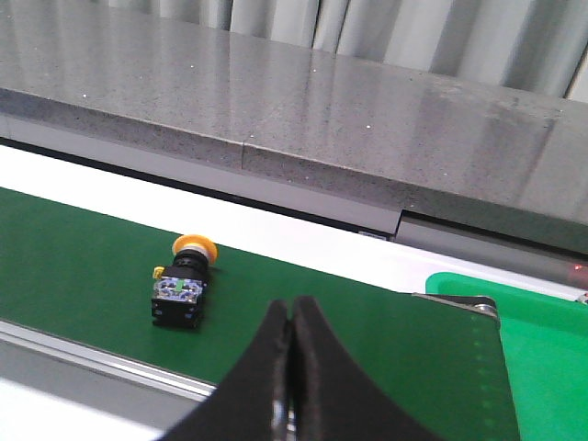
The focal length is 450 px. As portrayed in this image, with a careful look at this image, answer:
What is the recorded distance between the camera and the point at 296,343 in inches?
3.51

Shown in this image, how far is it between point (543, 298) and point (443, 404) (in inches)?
9.84

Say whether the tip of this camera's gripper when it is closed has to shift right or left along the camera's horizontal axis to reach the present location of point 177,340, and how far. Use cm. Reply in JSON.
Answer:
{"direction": "left", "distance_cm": 8.8}

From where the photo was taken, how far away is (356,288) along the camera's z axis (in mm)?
416

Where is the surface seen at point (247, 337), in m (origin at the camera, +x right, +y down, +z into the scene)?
(-0.034, 0.099, 0.352)

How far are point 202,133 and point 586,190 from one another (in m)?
0.52

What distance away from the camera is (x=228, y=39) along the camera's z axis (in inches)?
41.34

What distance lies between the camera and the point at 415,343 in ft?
1.21

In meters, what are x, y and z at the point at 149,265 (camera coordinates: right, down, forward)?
(-0.126, 0.050, 0.404)

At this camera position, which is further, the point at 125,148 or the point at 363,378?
the point at 125,148

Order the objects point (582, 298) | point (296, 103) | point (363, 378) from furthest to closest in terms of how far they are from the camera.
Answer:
point (296, 103)
point (582, 298)
point (363, 378)

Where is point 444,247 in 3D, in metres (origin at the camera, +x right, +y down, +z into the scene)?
(0.204, 0.050, 0.605)

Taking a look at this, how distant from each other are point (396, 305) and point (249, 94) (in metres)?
0.48

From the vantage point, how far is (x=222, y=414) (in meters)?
0.07

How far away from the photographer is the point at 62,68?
71.2cm

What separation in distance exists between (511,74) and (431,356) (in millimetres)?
889

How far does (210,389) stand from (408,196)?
354 mm

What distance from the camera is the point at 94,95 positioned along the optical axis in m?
0.65

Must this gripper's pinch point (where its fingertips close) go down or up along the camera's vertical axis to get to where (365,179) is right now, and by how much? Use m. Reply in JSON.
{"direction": "up", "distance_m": 0.070}

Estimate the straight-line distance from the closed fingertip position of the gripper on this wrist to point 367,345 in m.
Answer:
0.26

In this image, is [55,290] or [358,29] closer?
[55,290]

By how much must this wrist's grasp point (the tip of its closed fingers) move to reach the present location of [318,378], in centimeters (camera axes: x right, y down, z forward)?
(0.2, -0.4, -4.1)

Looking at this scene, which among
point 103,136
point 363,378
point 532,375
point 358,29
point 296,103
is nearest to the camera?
point 363,378

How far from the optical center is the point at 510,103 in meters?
0.93

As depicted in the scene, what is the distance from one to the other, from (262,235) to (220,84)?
1.067 ft

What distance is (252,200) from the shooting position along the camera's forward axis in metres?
0.64
